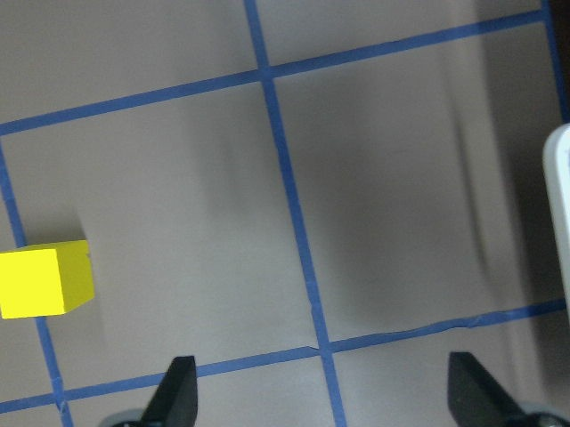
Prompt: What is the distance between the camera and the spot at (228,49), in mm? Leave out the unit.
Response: 344

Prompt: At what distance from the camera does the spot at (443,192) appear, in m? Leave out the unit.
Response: 0.351

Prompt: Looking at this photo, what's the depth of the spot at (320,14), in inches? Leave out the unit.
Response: 13.5

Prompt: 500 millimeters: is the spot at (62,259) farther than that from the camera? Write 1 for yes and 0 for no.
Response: 0

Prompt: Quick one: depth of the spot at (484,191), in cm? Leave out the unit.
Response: 35.0

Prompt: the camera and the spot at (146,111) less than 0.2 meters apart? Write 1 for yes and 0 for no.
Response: 0

